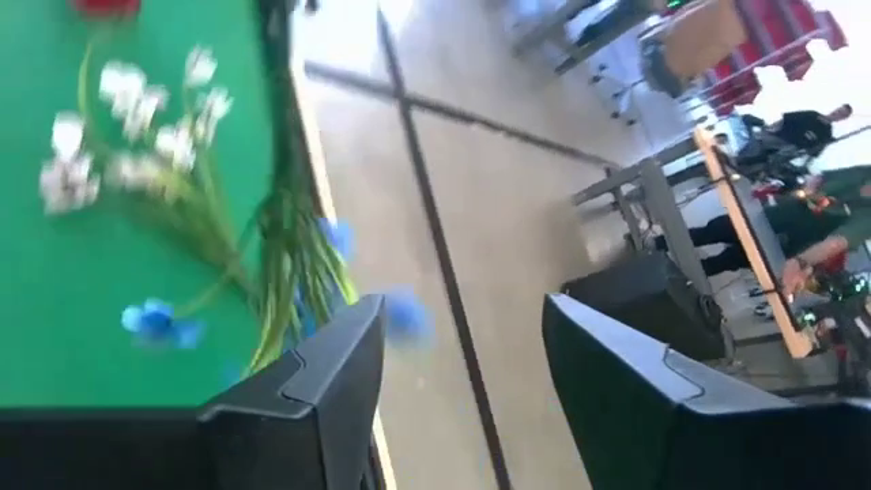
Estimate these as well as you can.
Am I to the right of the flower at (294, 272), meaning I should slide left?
Yes.
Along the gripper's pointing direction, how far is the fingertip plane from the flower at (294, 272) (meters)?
0.301 m.
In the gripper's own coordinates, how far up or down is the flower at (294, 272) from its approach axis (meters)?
0.127 m down.
